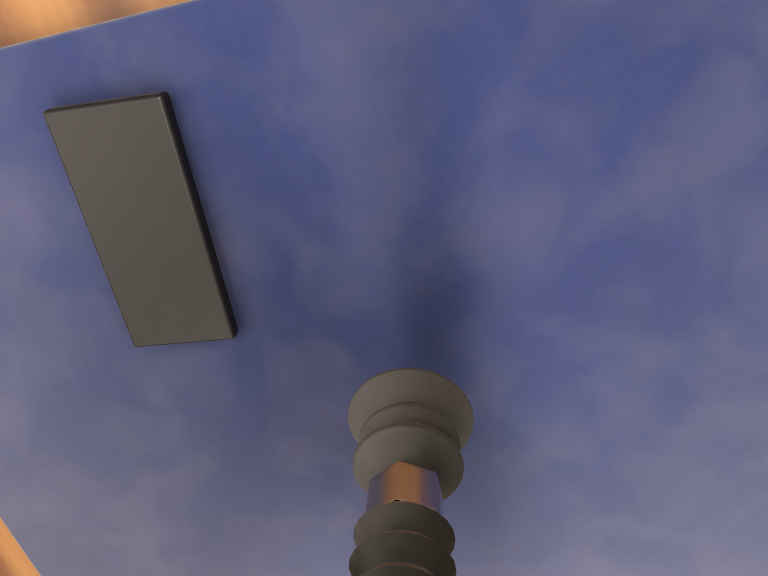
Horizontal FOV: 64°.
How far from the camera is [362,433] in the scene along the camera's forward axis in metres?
0.114

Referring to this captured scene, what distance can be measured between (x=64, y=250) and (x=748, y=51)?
0.285m

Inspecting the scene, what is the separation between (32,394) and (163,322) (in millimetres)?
96

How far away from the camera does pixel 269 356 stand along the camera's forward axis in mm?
292

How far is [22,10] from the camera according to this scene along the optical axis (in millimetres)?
240

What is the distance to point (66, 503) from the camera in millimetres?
350

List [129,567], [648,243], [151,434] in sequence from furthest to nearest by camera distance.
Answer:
[129,567] > [151,434] > [648,243]

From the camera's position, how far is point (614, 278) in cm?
26.0

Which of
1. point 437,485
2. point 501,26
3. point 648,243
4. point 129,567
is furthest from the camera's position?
point 129,567

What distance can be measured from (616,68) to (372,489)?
18.5 cm

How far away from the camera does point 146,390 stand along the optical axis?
0.307m

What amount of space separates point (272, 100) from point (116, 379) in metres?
0.164

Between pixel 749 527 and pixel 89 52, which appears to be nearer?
pixel 89 52

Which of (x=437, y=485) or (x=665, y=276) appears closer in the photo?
(x=437, y=485)

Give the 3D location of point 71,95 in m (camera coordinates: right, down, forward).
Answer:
(-0.123, -0.076, 0.240)

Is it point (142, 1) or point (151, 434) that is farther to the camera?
point (151, 434)

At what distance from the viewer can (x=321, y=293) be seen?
27.4 centimetres

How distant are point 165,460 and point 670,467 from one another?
26.2cm

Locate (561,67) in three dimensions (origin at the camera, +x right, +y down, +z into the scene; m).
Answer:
(0.065, -0.080, 0.223)

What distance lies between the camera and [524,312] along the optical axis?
0.271 m

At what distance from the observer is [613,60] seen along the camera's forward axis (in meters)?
0.220

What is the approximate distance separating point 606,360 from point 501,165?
0.347ft

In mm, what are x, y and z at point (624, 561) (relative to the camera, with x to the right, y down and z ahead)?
(134, 152, 340)
